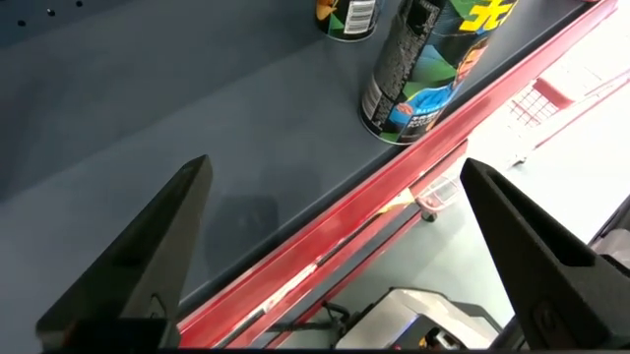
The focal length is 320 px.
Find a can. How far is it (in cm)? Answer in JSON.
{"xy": [443, 29], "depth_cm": 18.1}
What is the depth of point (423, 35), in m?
0.190
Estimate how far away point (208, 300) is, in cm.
20.8
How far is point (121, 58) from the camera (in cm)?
29.0
